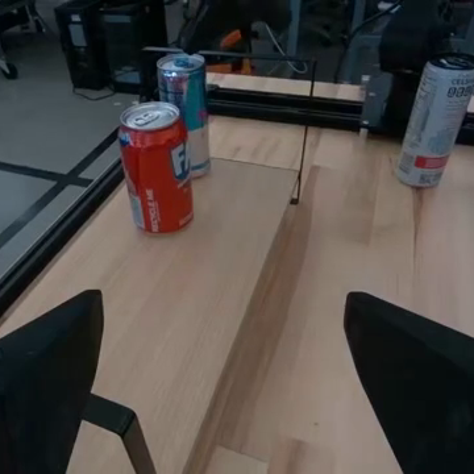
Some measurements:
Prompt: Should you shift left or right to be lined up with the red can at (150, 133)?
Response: Looks like left.

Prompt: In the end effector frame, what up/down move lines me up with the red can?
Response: 1.7cm up.

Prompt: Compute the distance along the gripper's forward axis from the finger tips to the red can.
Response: Around 28.5cm forward.

